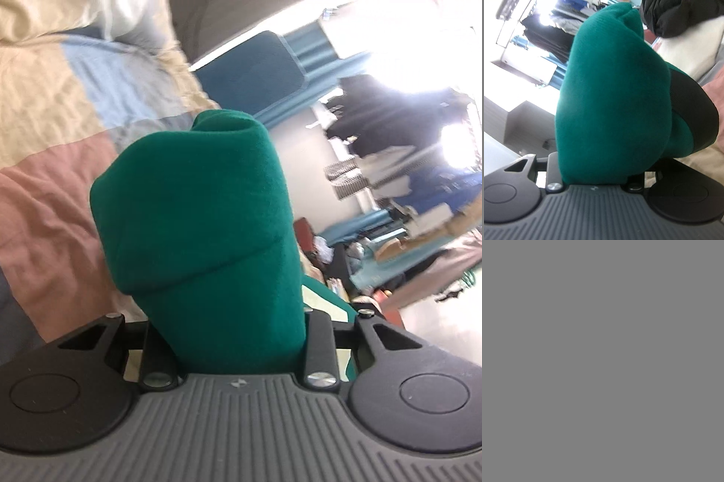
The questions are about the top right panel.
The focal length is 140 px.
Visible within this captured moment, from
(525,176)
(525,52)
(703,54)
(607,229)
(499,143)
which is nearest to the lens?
(607,229)

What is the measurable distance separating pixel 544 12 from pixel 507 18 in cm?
65.2

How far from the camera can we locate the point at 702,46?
22.8 centimetres

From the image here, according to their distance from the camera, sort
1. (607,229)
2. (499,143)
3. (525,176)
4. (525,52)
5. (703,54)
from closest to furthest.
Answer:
1. (607,229)
2. (525,176)
3. (703,54)
4. (499,143)
5. (525,52)

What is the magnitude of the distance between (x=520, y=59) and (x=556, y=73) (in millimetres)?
747

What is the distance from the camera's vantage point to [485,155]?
1.032 m

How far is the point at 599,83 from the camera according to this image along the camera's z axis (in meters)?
0.050

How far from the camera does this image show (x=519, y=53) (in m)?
1.862

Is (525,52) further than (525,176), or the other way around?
(525,52)

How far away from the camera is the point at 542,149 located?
5.102 feet

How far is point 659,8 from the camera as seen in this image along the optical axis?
31.5cm

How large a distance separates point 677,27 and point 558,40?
1150mm

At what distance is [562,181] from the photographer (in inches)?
2.40

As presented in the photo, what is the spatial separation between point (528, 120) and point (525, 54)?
4.099 feet

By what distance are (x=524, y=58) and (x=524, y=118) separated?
1.188m

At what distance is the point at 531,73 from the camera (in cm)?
205.5

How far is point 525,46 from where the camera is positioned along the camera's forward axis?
176.8 centimetres

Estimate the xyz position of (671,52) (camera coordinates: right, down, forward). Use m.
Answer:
(0.210, -0.203, 0.346)

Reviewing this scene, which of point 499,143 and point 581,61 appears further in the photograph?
point 499,143

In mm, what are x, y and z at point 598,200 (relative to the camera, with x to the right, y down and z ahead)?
(-2, 33, 49)

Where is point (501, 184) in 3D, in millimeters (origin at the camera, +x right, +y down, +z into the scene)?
(-49, 32, 47)

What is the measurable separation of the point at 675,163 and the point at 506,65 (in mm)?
2716

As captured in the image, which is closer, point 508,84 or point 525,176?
point 525,176
